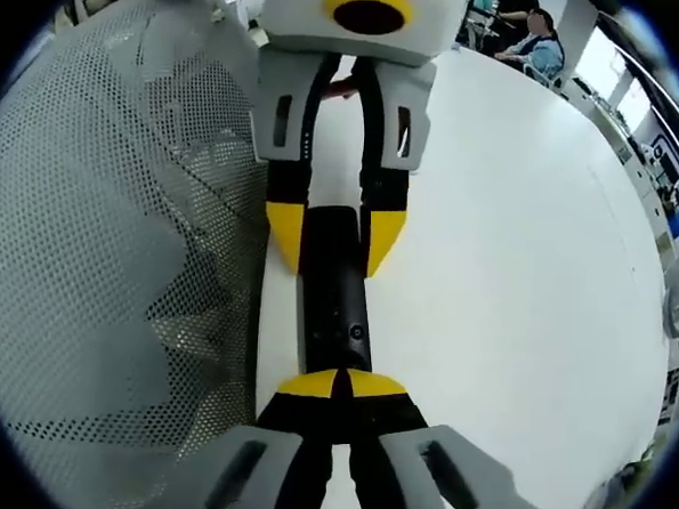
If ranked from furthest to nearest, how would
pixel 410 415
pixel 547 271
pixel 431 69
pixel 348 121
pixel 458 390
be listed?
pixel 348 121 → pixel 547 271 → pixel 458 390 → pixel 431 69 → pixel 410 415

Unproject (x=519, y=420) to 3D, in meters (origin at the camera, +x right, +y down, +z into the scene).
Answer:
(0.141, 0.129, 0.112)

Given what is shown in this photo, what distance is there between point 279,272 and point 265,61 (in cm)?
12.7

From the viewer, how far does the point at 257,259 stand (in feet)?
0.569

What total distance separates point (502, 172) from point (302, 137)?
21.9 centimetres

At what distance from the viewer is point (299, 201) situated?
0.394 feet

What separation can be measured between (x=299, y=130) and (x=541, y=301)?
0.224 m

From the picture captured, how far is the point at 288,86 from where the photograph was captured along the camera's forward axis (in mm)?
92

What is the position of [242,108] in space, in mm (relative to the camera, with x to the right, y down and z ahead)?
(-92, -138, 184)

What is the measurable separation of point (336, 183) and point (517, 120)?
34.4cm

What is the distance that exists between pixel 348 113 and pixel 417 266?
0.178 meters

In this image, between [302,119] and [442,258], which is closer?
[302,119]

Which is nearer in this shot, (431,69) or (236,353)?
(431,69)

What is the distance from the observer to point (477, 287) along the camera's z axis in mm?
155

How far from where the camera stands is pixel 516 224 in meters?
0.180

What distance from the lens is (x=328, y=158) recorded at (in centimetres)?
19.7

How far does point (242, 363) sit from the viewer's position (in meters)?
0.144

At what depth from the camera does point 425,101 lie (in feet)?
0.329

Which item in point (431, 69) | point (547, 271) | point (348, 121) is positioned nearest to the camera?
point (431, 69)

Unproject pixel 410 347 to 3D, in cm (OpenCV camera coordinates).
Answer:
(4.5, 5.9, 13.9)

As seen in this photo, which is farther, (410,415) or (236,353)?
(236,353)

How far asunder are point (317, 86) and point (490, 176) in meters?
0.193

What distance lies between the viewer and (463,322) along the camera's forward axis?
0.145 m
